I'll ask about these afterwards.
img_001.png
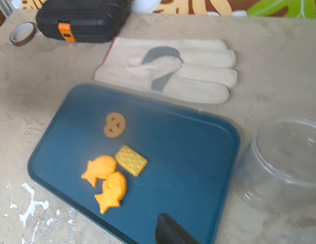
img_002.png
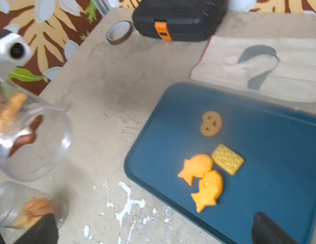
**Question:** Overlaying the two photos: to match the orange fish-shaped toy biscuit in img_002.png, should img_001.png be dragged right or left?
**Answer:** Right.

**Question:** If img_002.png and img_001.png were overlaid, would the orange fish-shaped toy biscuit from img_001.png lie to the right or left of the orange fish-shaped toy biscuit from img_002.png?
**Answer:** Left.

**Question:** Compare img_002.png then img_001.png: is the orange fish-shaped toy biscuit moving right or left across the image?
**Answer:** Left.

